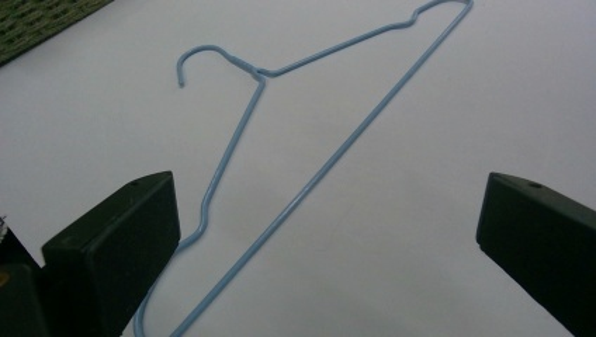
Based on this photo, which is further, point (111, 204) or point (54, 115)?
point (54, 115)

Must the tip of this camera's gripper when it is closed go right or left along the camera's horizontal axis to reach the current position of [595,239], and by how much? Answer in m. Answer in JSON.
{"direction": "right", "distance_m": 0.052}

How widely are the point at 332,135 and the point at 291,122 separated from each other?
0.04m

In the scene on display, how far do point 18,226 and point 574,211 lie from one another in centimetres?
30.7

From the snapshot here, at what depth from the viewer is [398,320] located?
160 millimetres

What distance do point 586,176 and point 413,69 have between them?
14.1 centimetres

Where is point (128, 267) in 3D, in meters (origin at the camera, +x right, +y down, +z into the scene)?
(-0.037, 0.022, 0.067)

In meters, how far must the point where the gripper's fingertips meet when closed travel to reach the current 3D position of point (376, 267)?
0.09

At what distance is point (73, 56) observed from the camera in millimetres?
332

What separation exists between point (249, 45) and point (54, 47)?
9.17 inches

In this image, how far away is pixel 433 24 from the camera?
0.959ft

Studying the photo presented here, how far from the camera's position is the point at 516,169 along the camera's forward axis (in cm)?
20.0

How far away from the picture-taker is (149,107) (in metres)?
0.28

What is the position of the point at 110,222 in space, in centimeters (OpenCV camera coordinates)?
(-3.9, 1.1, 6.3)

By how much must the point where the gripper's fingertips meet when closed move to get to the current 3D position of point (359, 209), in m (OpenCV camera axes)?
(0.031, 0.020, 0.085)

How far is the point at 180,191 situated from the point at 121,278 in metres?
0.16

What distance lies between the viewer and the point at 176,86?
28.7 cm

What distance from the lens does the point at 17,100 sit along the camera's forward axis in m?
0.30

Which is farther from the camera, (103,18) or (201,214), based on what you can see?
(103,18)

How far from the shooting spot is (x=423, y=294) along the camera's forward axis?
0.542 ft

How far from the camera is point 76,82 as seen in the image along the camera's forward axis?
0.31 meters

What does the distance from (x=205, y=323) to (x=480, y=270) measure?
15.6cm

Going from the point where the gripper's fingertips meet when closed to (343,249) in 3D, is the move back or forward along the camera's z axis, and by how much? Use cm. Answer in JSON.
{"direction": "forward", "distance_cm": 7.2}

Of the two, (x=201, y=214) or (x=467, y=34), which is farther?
(x=467, y=34)

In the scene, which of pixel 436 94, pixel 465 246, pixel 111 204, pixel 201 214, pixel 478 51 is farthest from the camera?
pixel 478 51

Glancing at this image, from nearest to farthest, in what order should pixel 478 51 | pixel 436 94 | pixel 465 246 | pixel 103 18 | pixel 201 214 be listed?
pixel 465 246, pixel 201 214, pixel 436 94, pixel 478 51, pixel 103 18

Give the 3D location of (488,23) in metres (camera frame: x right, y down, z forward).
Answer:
(0.178, -0.136, 0.283)
